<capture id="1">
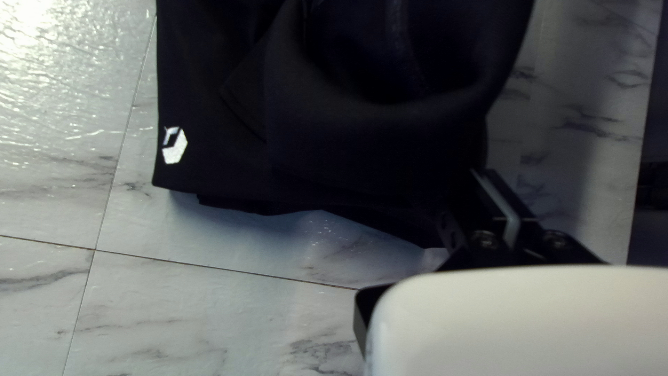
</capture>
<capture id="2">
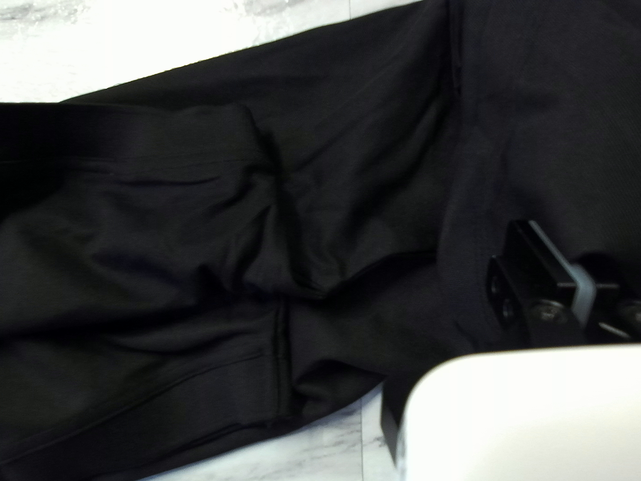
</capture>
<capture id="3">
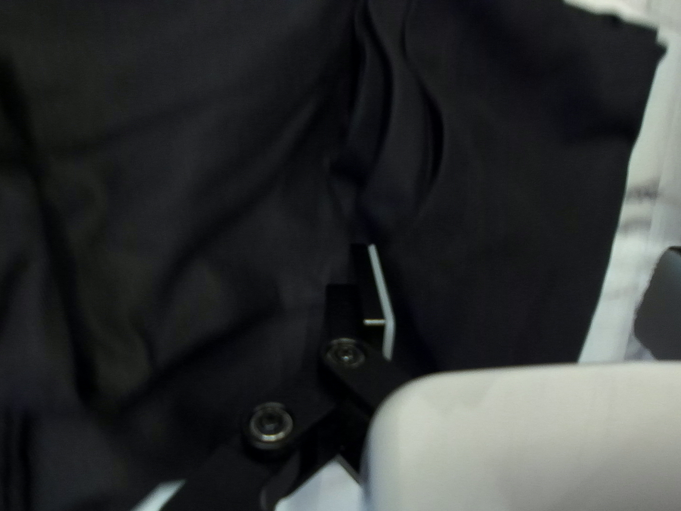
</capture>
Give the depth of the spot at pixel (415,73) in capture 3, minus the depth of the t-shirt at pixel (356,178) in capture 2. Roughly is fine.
-3 cm
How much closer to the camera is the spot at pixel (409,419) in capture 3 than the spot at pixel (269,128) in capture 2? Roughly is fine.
18 cm
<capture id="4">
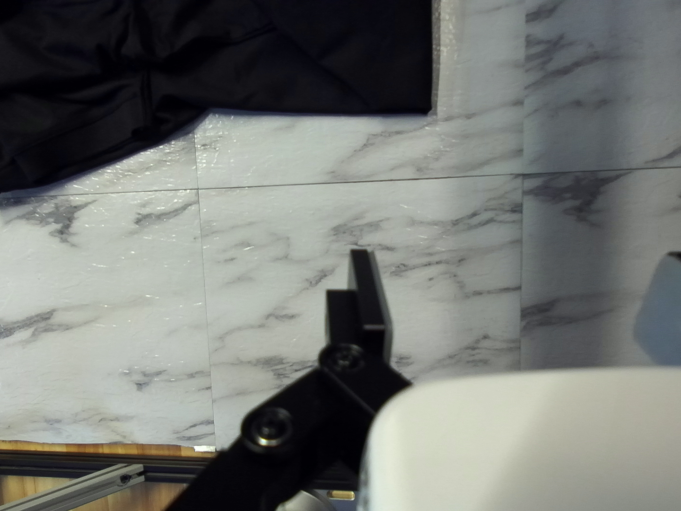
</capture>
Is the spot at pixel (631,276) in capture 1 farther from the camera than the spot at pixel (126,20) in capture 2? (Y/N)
N
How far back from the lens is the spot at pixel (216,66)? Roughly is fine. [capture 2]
About 26 cm
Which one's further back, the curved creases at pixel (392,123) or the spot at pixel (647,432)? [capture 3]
The curved creases at pixel (392,123)
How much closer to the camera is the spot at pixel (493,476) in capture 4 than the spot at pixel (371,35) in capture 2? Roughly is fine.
18 cm
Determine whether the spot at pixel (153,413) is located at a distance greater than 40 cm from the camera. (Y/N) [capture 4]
Y
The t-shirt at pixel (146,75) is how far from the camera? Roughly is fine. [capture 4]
About 45 cm
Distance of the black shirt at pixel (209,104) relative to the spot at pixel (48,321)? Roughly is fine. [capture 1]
About 15 cm
